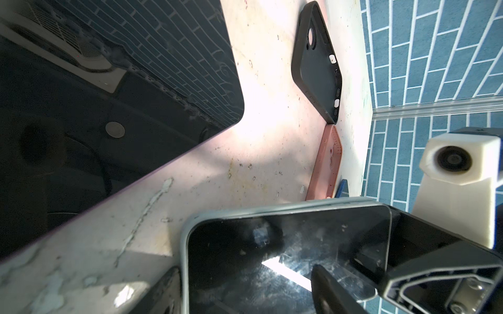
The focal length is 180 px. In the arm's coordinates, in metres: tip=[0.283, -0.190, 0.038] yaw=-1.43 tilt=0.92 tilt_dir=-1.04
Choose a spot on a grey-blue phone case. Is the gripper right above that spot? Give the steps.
Grey-blue phone case: pixel (186, 258)
Where the gripper would land: (239, 271)
Error right in the image: about -0.022 m
Error up in the image: about 0.011 m
Image right, in the arm's axes = (cos(yaw), sin(yaw)) = (cos(-1.43), sin(-1.43)) = (0.140, -0.990)
Image up, in the arm's axes = (-sin(yaw), cos(yaw)) = (0.990, 0.140)
Move = error right * image right + error up * image up = -0.022 * (0.140, -0.990) + 0.011 * (0.990, 0.140) = (0.008, 0.023) m
Target = tip + move = (0.283, -0.190) + (0.008, 0.023) = (0.291, -0.167) m
Distance to move = sqrt(0.008^2 + 0.023^2) = 0.024 m
Lined up (within 0.02 m)? 0.024 >= 0.02, so no
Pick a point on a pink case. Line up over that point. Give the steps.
Pink case: pixel (329, 162)
Where the gripper would land: (239, 271)
Error right in the image: about 0.251 m
Error up in the image: about 0.032 m
Image right, in the arm's axes = (cos(yaw), sin(yaw)) = (cos(-1.43), sin(-1.43)) = (0.140, -0.990)
Image up, in the arm's axes = (-sin(yaw), cos(yaw)) = (0.990, 0.140)
Move = error right * image right + error up * image up = 0.251 * (0.140, -0.990) + 0.032 * (0.990, 0.140) = (0.067, -0.244) m
Target = tip + move = (0.283, -0.190) + (0.067, -0.244) = (0.350, -0.434) m
Distance to move = sqrt(0.067^2 + (-0.244)^2) = 0.253 m
Lined up already (within 0.02 m)? 0.253 >= 0.02, so no
